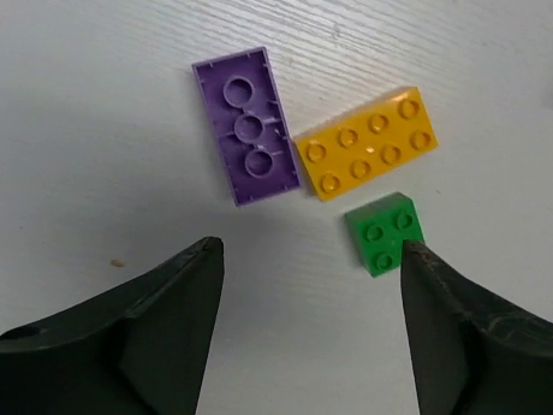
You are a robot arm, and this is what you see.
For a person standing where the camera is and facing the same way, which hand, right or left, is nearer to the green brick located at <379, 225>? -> right
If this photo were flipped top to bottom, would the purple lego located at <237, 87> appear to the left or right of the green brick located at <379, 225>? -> left
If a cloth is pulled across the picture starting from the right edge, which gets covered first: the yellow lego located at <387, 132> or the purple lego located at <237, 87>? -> the yellow lego
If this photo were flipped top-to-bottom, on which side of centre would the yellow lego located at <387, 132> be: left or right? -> right
